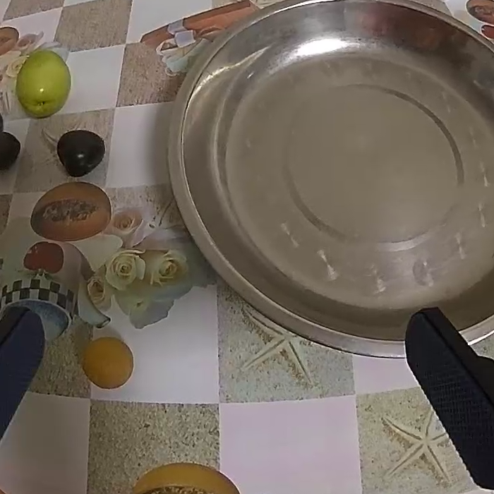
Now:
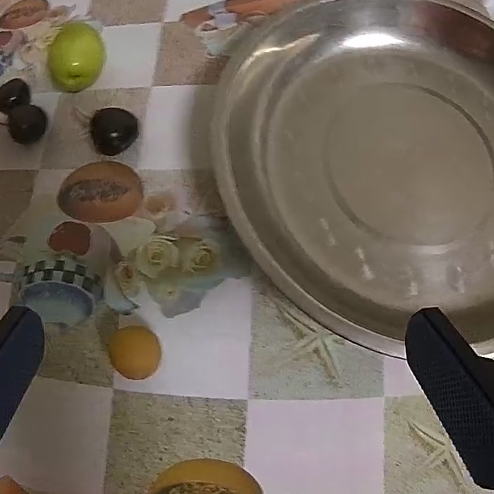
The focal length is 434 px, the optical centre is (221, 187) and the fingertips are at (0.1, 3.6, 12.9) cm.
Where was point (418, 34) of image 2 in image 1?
[370, 36]
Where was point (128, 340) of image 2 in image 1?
[101, 351]
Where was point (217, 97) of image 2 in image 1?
[173, 113]
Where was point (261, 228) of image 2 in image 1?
[220, 237]
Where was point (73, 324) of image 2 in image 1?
[51, 338]
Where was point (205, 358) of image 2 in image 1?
[175, 365]
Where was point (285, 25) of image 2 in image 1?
[237, 38]
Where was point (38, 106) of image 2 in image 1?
[10, 133]
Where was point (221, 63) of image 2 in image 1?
[180, 80]
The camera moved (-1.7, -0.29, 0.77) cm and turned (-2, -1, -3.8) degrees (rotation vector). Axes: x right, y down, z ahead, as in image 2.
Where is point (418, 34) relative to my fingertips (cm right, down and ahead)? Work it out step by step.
Same point in image 1: (370, 36)
Lens distortion: too large to triangulate
Depth ≈ 26.7 cm
Right of the camera ≈ 13.7 cm
Down from the camera ≈ -10.7 cm
Offset = (right, down, depth) - fingertips = (13.7, -10.7, 26.7) - (0.1, 3.6, 12.9) = (13.6, -14.3, 13.8) cm
Is that point where the fingertips would close? no
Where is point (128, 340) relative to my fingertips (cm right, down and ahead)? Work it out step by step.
Same point in image 1: (101, 351)
Lens distortion: too large to triangulate
Depth ≈ 18.8 cm
Right of the camera ≈ -4.3 cm
Down from the camera ≈ 7.1 cm
Offset = (right, down, depth) - fingertips = (-4.3, 7.1, 18.8) - (0.1, 3.6, 12.9) = (-4.4, 3.5, 5.9) cm
Is that point where the fingertips would close? no
